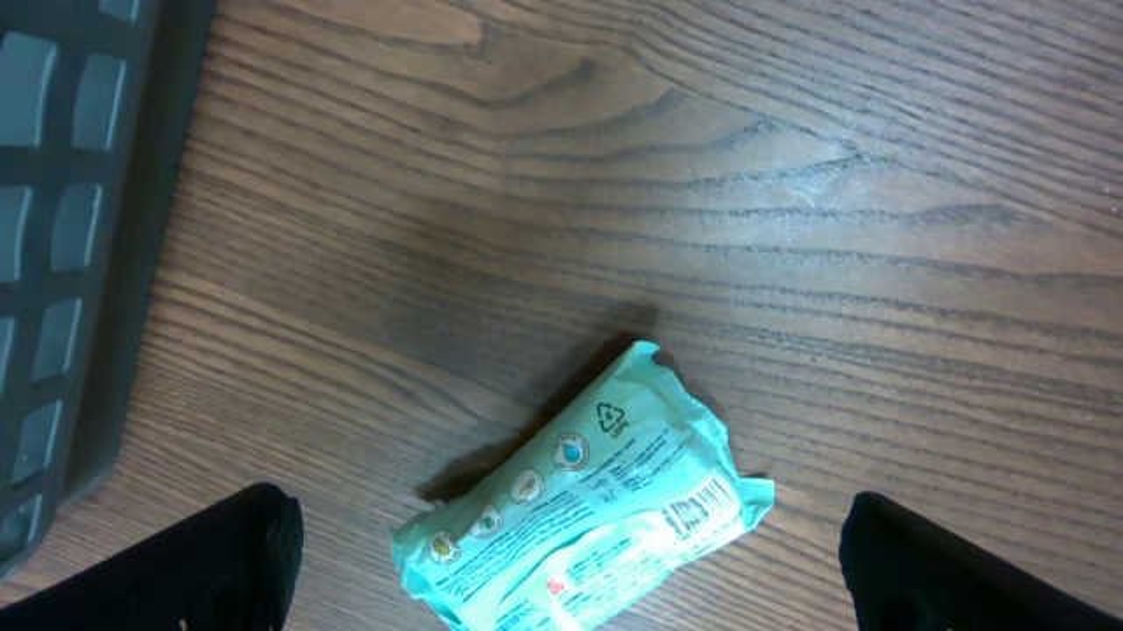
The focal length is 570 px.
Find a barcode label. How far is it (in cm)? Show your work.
Pixel: (708, 509)
Endpoints: (674, 529), (731, 492)
Size in the image = √((731 − 674)² + (529 − 492)²) = 68 px
True size ≈ 2.4 cm
Distance = focal length × true size ÷ size in the image = 570 × 2.4 ÷ 68 = 20.1 cm
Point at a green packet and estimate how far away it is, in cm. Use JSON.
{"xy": [618, 498], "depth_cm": 19.3}
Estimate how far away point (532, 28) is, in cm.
19.0
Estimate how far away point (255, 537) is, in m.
0.085
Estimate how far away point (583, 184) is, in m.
0.199
